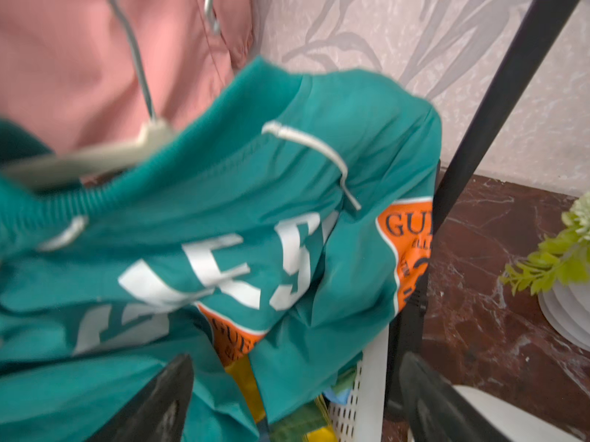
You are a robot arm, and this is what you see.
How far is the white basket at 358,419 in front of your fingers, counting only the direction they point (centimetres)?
4.6
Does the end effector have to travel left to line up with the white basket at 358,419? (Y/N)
N
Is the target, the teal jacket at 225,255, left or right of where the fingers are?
left
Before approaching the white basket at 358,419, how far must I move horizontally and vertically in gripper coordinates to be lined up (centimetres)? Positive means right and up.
[4.8, -12.5]
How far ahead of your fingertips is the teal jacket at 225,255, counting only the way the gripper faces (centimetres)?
5.7
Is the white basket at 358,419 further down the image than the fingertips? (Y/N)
Y
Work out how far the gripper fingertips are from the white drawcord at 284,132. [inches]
4.0
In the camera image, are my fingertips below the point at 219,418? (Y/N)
N
